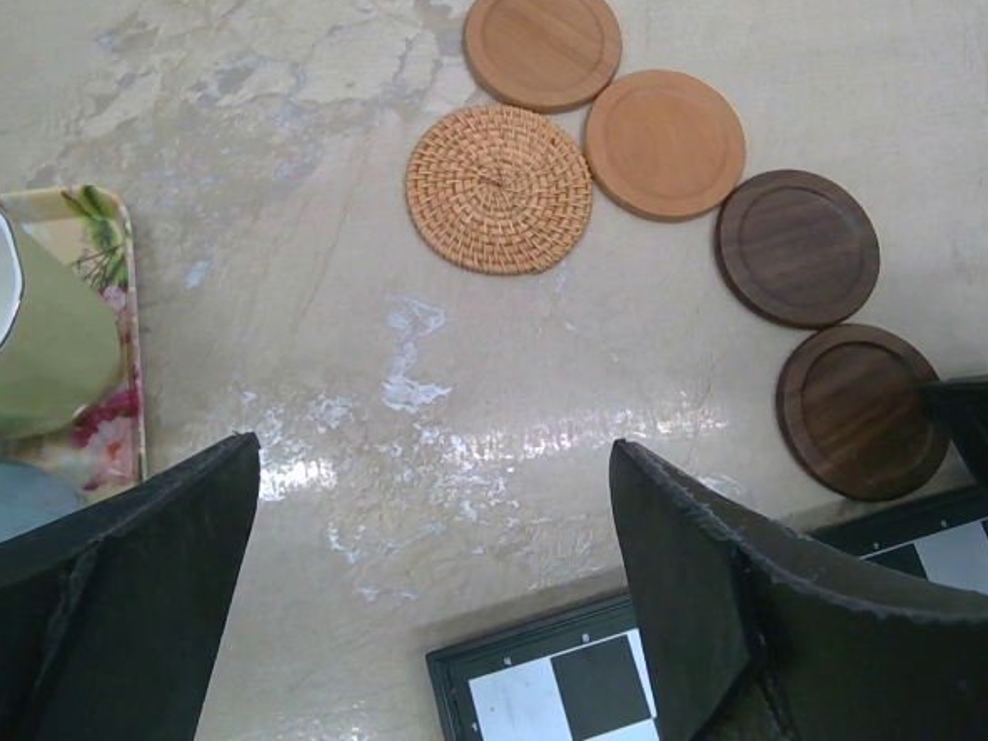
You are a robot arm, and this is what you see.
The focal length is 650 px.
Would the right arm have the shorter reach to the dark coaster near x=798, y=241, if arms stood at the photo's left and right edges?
yes
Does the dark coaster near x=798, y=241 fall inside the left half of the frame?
no
